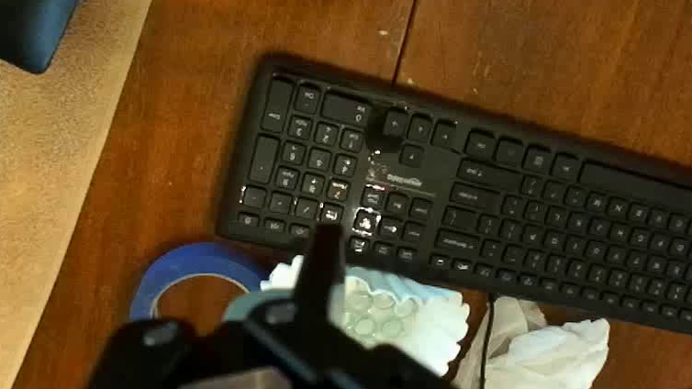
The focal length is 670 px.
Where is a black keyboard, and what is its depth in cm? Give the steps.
Pixel: (477, 201)
Edges: (479, 289), (525, 125)
Apparent span = √((525 − 479)² + (289 − 125)²) = 170 px
Real span ≈ 13.4 cm
Distance from the camera = focal length × real span / apparent span = 670 × 13.4 / 170 = 52.8 cm
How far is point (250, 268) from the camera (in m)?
0.498
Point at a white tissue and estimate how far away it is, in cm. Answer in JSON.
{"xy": [547, 360], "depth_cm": 57.4}
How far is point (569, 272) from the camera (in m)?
0.542
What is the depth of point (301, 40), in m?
0.470
